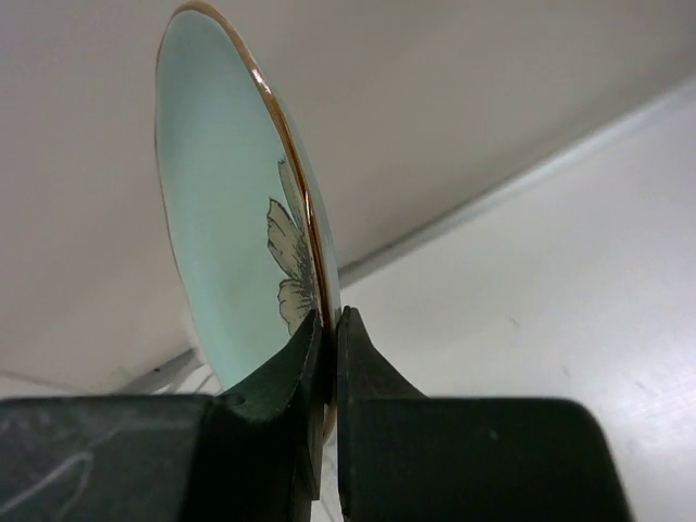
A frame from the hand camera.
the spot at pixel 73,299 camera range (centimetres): 68
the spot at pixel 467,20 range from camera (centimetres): 40
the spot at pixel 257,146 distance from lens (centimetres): 16
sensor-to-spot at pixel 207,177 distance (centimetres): 21
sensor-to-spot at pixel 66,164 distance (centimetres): 49
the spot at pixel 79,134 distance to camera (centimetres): 46
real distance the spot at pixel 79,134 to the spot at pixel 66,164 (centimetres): 5
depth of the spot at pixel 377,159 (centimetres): 51
